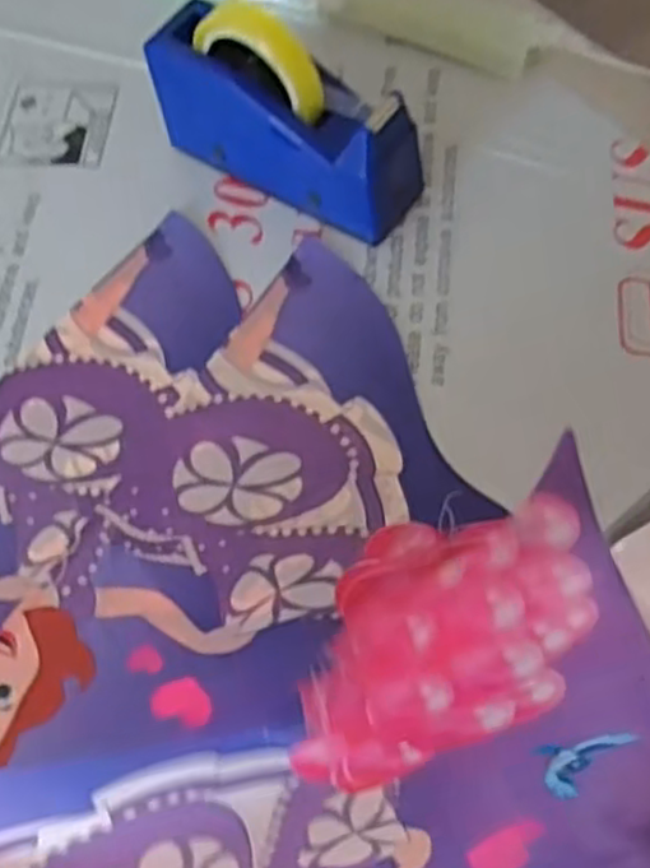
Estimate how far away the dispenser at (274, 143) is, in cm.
67.5
